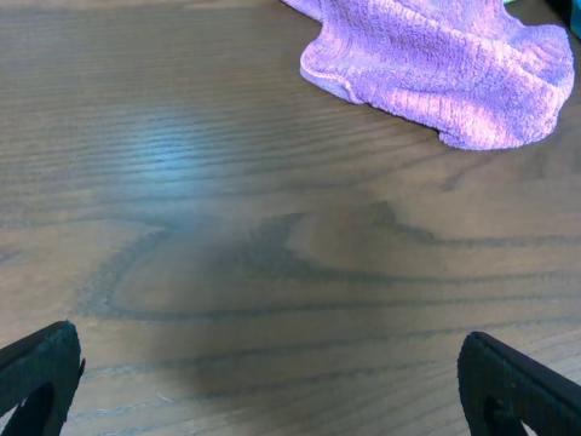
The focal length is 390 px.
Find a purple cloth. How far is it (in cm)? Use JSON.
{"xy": [442, 61], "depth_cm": 24.6}
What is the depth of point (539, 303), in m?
0.232
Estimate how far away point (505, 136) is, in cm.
26.4
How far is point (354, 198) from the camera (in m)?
0.245
